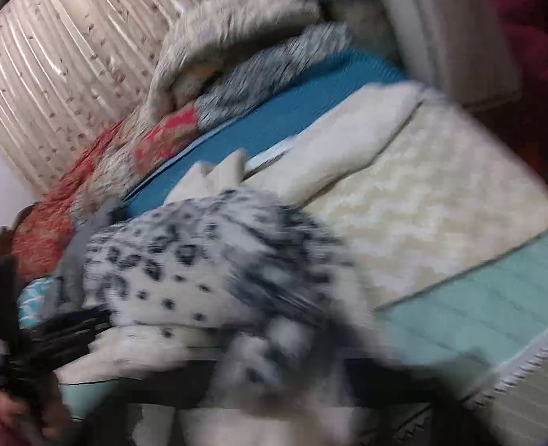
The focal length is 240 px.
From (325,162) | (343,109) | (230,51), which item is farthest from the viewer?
(230,51)

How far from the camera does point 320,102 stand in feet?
1.35

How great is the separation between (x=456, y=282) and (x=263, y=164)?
11.62 inches

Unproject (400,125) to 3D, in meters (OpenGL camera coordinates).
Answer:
(0.150, 0.121, -0.252)

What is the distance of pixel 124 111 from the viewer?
1.09m

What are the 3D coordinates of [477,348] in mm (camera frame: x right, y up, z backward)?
(126, -73, -97)

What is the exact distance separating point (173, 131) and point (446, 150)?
65.3 centimetres

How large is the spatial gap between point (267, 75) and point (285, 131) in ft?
0.94

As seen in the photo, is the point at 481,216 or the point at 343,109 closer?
the point at 481,216

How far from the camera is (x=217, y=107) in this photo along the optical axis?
0.61m

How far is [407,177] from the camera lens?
20.6 centimetres

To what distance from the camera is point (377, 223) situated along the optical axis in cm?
19.3

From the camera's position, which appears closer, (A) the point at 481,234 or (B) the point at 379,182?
(A) the point at 481,234

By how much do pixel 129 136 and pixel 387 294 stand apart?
1099 millimetres

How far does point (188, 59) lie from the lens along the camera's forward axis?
1.792ft

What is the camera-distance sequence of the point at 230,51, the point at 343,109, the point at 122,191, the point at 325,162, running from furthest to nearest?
the point at 122,191 > the point at 230,51 > the point at 343,109 > the point at 325,162

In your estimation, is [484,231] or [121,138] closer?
[484,231]

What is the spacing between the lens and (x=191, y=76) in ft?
1.97

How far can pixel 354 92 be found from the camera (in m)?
0.39

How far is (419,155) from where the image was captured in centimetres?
21.6

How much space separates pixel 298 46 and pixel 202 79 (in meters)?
0.29

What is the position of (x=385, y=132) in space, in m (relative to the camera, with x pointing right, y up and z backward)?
(0.125, 0.106, -0.247)

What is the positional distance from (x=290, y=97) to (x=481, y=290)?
506 mm
